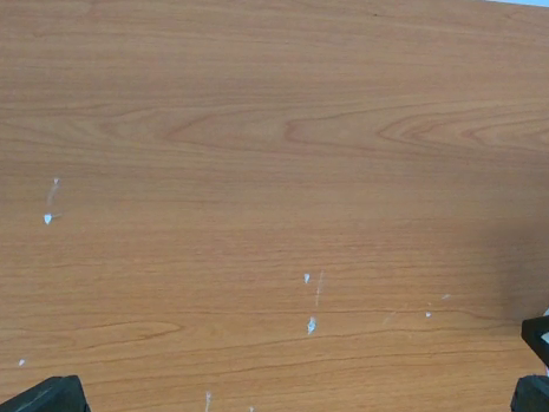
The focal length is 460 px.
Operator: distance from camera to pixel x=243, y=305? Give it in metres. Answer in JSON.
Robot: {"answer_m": 0.354}
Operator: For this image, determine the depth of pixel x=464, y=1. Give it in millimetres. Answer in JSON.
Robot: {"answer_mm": 553}
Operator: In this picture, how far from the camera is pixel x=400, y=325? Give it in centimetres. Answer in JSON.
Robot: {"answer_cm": 36.7}
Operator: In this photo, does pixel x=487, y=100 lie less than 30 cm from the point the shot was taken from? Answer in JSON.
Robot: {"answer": false}
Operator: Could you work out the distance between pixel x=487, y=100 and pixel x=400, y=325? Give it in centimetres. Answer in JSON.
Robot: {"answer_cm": 27.2}
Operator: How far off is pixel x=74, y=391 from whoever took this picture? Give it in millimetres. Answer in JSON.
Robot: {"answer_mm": 92}
